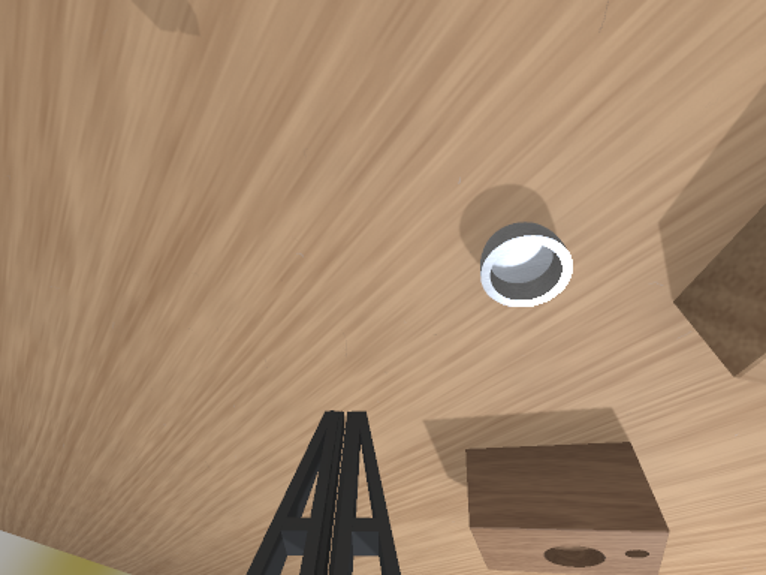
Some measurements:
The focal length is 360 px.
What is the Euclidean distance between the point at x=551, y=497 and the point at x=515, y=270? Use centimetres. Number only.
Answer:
14.9
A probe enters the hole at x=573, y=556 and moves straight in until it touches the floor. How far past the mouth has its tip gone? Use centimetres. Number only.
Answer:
0.9
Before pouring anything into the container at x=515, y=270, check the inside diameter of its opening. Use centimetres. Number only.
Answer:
2.7
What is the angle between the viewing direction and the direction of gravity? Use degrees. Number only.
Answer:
38
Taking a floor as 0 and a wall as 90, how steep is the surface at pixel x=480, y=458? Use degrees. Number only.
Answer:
90
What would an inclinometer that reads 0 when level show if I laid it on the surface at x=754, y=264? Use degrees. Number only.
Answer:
90
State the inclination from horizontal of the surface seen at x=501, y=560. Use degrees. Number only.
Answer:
0
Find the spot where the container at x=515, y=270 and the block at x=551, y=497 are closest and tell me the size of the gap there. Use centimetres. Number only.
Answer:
13.4
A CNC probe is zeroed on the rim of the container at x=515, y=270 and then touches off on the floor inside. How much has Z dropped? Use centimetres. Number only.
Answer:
1.1
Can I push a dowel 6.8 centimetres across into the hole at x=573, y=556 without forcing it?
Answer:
nope
